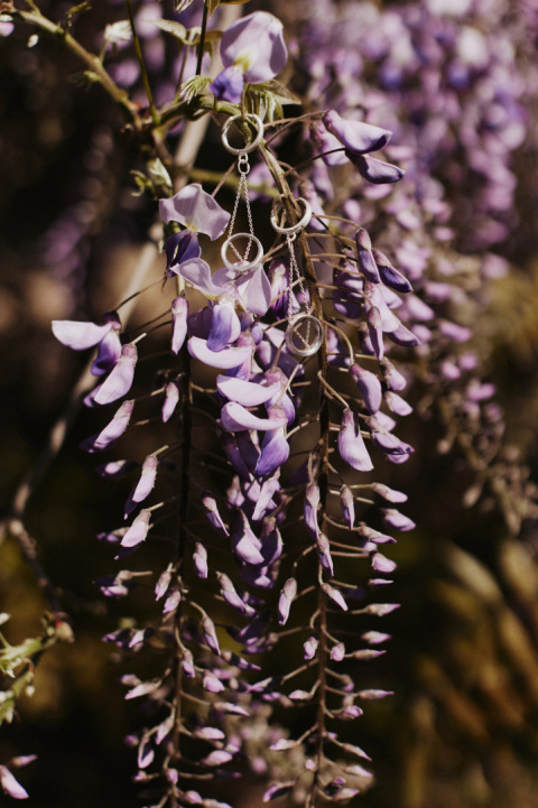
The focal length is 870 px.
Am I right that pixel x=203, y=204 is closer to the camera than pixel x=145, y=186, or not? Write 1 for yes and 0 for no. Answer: 1
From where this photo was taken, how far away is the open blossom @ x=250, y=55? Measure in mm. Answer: Maybe 201 millimetres.
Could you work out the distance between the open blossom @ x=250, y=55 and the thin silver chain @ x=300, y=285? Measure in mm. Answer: They're about 56 millimetres apart.
